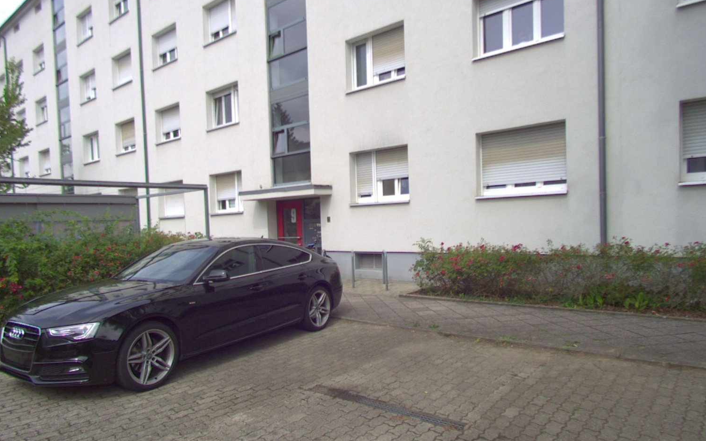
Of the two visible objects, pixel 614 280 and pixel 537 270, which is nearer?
pixel 614 280

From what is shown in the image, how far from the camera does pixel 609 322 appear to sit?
22.1ft

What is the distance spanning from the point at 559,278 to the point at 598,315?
6.53 feet

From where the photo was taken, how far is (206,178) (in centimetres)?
1593

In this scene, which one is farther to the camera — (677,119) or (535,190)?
(535,190)

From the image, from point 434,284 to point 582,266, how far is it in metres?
2.61

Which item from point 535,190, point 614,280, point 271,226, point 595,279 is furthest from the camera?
point 271,226

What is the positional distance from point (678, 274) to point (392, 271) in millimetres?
5663

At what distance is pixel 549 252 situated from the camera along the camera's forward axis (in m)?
9.24

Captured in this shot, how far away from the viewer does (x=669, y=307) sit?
7.37 meters

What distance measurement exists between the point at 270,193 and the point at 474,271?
652 centimetres

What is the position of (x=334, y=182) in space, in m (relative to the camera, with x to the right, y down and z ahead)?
(-0.51, -0.98, 12.41)

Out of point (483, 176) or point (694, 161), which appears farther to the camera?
point (483, 176)

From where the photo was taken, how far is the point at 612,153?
8576 mm

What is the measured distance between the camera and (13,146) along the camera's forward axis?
17632mm

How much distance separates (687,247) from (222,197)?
41.3ft

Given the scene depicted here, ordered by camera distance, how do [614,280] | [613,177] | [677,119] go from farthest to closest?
[613,177]
[677,119]
[614,280]

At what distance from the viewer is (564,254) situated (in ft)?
29.8

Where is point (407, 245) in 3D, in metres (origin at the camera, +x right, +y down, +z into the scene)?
(1.26, 0.58, 11.11)

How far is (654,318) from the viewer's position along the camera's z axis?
270 inches

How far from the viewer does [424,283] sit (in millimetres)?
10911

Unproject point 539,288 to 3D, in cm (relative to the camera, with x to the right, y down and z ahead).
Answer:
(317, 114, 822)

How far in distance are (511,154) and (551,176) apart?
3.02 feet
